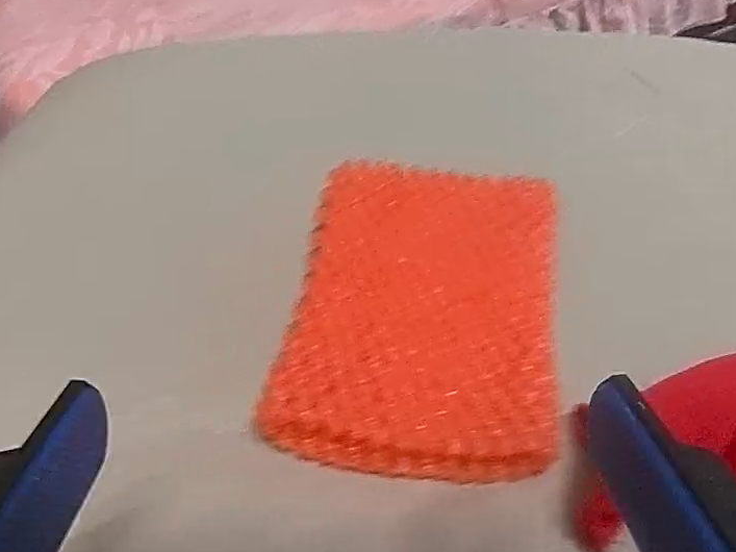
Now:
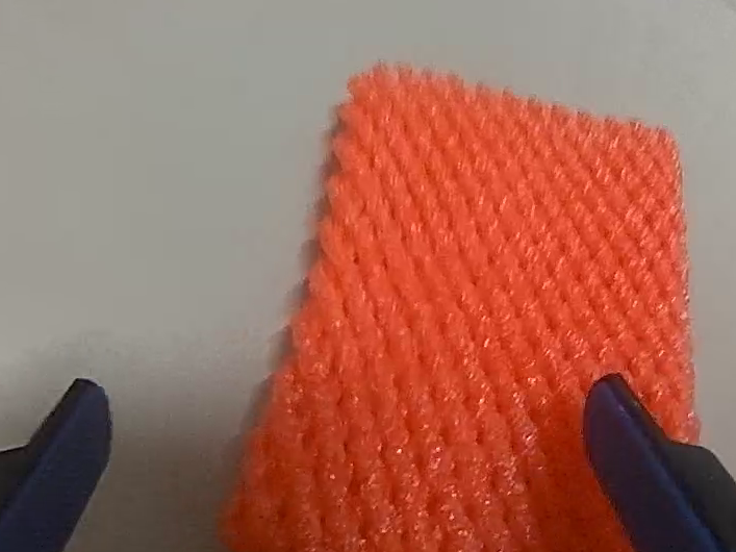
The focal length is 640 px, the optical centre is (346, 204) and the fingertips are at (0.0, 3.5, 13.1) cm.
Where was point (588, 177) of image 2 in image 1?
[488, 231]
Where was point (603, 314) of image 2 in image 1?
[501, 341]
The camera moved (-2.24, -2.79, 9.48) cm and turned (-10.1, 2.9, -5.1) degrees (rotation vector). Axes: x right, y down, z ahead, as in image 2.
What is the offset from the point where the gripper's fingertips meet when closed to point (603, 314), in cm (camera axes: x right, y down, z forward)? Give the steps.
Same point in image 1: (501, 341)
Lens distortion: too large to triangulate
Estimated depth ≈ 14.1 cm
Right of the camera ≈ 6.1 cm
Down from the camera ≈ 2.6 cm
From the fingertips = (right, down, depth) − fingertips = (6.1, 2.6, 14.1) − (0.0, 3.5, 13.1) = (6.1, -0.9, 1.0) cm
Is that point where the fingertips would close? no
